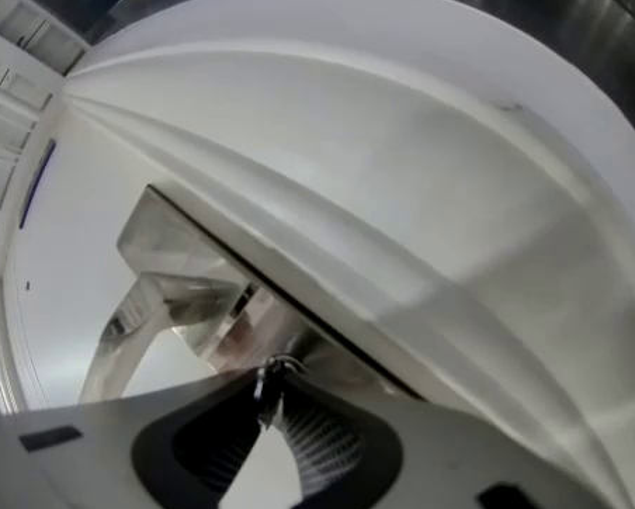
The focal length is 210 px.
- How far does the camera sit from point (299,104), in cm? A rough figure will do.
- Maybe 9 cm.
- Please tell me whether point (413,369) or point (166,248) is farther from the camera.
- My answer is point (166,248).
- In this picture, how far from the camera is point (215,242), in cm? A rough figure will do.
- Approximately 13 cm.
- If I drew a straight line from point (181,142) to point (413,369), how long would it be, in cm? A rough figure will do.
- 20 cm
- What's the depth to point (181,142), in cm? A rough figure will do.
- It's 12 cm away.
- Measure point (166,248) to point (215,242), straight line. (Unit: cm) A rough figure will do.
- Somewhere around 4 cm.
- please estimate depth for point (214,360)
(Unit: cm) A rough figure will do.
- 11 cm or so.
- What's the camera's distance to point (417,395), in cm? A rough figure will do.
- Close to 10 cm.
